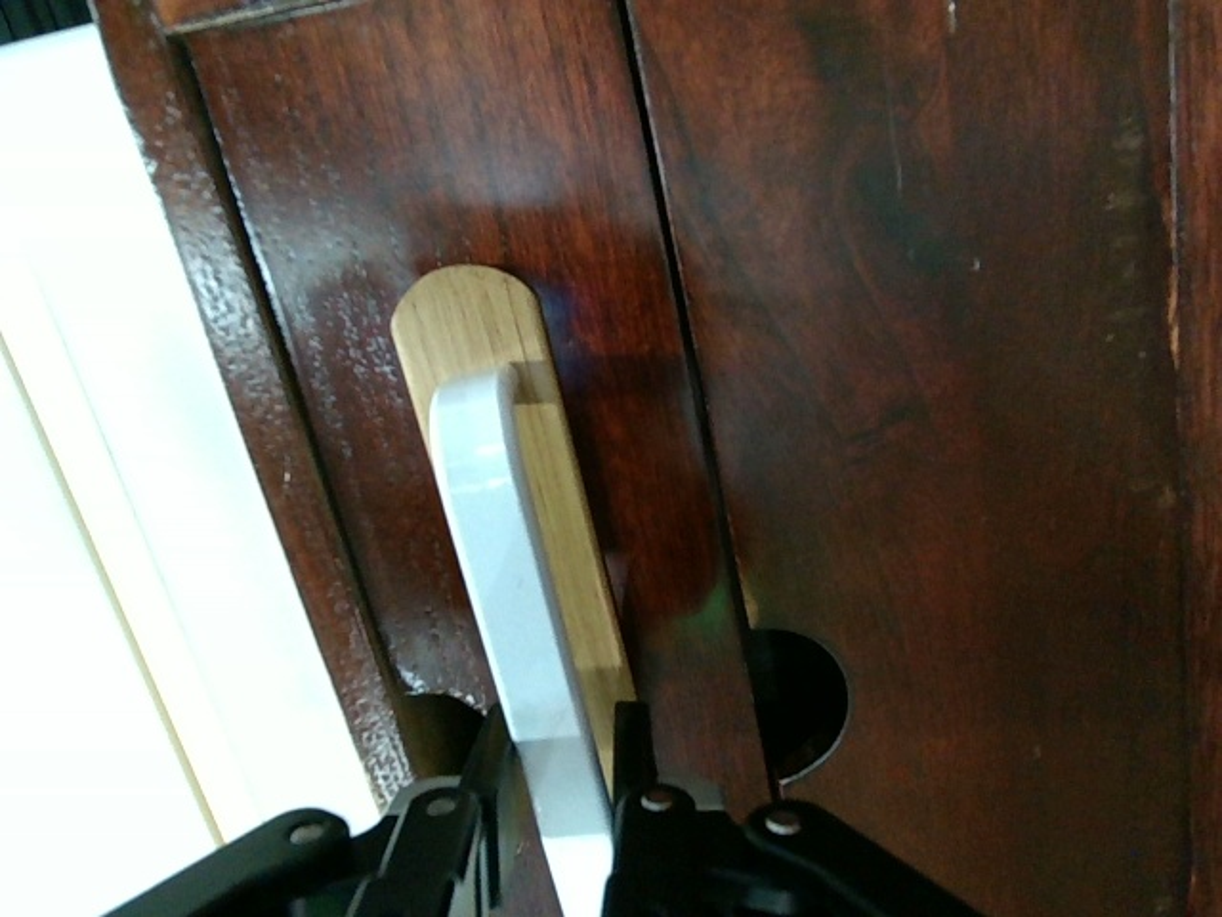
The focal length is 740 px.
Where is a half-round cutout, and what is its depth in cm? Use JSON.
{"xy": [802, 698], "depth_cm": 17.3}
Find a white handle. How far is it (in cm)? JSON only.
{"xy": [501, 574], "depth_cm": 12.9}
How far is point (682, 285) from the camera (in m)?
0.149
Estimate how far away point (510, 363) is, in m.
0.148
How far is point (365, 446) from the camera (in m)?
0.157
